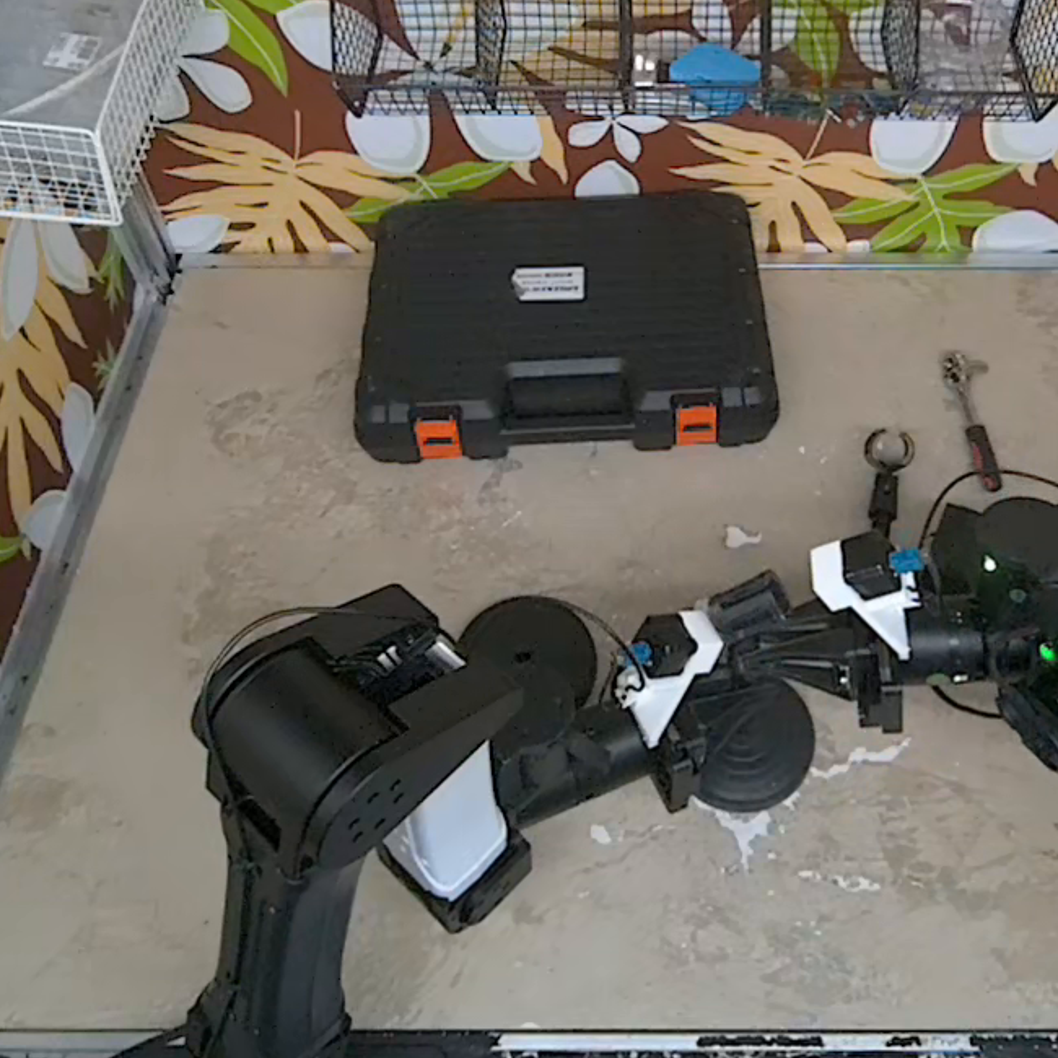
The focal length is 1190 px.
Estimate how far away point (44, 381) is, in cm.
106.6
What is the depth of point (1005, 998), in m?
0.80
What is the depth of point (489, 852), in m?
0.71
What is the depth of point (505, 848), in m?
0.71
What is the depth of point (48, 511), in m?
1.09
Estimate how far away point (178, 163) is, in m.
1.17
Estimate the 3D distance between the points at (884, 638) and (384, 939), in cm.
41.1
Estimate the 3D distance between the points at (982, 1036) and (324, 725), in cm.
52.6
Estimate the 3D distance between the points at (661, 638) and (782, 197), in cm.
59.3
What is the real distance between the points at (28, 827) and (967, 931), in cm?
68.3
